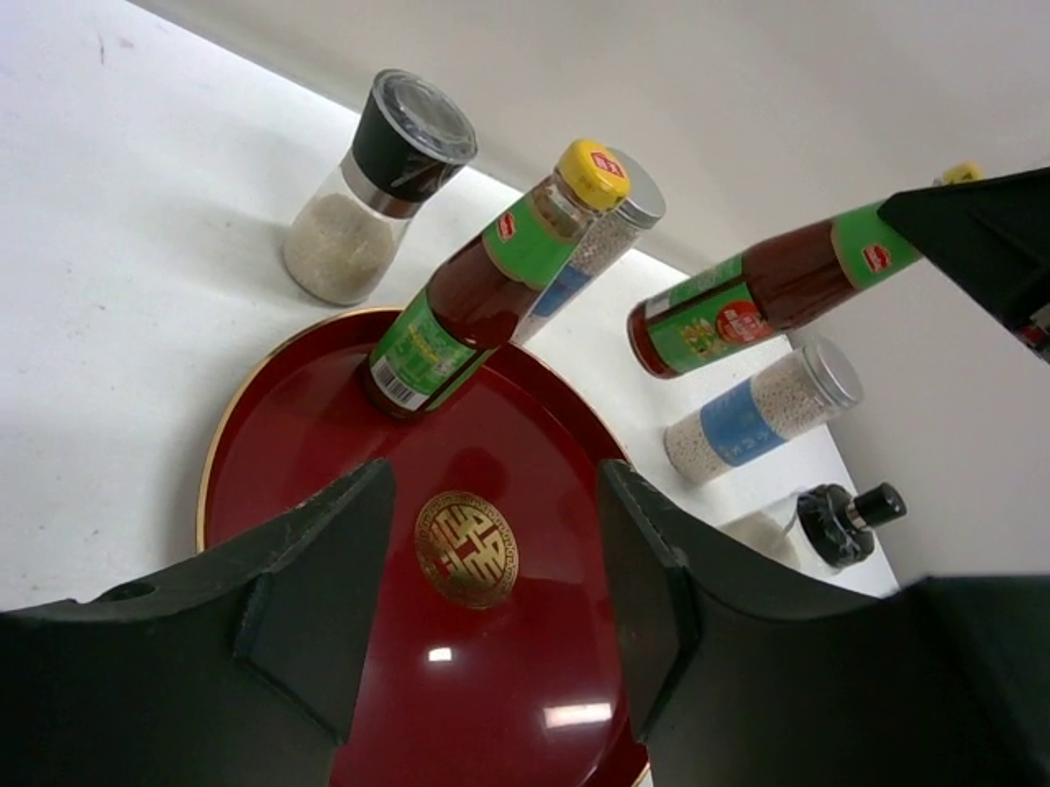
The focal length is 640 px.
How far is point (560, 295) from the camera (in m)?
0.446
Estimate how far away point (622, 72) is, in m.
0.554
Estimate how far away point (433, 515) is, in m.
0.366
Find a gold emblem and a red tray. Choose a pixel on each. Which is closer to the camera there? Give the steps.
Gold emblem: pixel (465, 540), depth ≈ 37.1 cm
Red tray: pixel (489, 681), depth ≈ 33.4 cm
Comparison: 33.4 < 37.1
Closer to the camera: red tray
